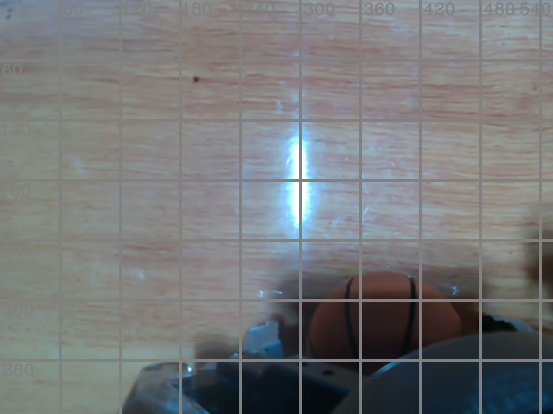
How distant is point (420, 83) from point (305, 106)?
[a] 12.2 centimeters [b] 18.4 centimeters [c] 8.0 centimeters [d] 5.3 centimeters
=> [d]
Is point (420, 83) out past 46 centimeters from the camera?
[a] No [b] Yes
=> [a]
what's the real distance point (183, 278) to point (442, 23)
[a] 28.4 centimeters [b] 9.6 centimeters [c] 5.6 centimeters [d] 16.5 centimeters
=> [d]
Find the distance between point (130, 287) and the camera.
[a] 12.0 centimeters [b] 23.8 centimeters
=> [b]
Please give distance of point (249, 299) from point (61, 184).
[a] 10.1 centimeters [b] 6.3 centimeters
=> [a]
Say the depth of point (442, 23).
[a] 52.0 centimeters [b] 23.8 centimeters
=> [b]
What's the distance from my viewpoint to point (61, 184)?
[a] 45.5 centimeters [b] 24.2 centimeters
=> [b]
